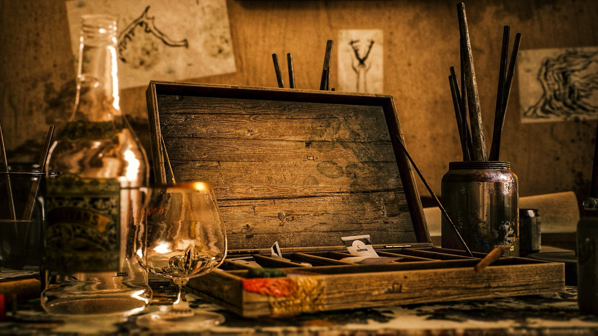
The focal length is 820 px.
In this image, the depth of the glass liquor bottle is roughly 709 millimetres.
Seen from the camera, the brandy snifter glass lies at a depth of 768 millimetres.
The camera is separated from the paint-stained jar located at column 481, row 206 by 980 millimetres.
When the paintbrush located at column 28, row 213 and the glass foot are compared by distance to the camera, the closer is the glass foot.
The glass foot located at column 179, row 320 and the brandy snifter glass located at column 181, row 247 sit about 86 millimetres from each other.
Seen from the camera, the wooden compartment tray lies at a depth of 1042 millimetres.
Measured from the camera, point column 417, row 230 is 1068 millimetres away.
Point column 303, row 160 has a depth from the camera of 1056 millimetres.
